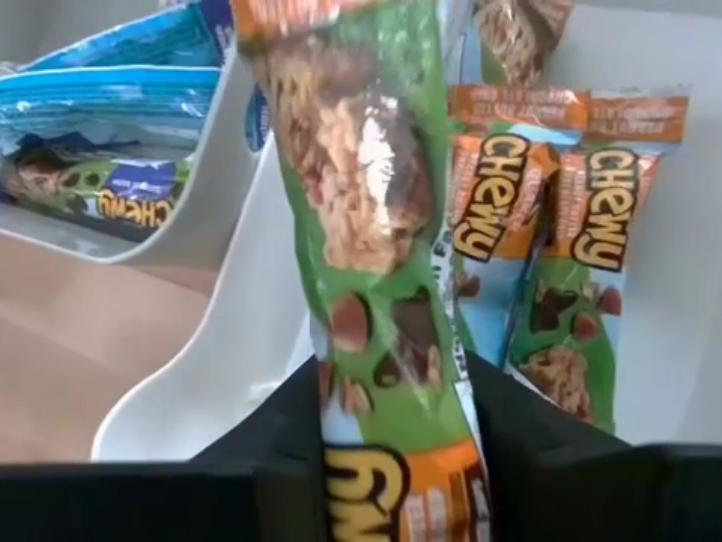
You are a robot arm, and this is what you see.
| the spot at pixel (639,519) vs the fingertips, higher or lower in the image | lower |
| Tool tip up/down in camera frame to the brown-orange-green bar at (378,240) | up |
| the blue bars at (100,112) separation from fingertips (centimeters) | 16.1 |
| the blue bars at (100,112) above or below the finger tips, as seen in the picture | above |
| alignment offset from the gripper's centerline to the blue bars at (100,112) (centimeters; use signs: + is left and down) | (10.9, -4.7) |
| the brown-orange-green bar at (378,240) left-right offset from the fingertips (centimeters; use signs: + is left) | 0.6 |
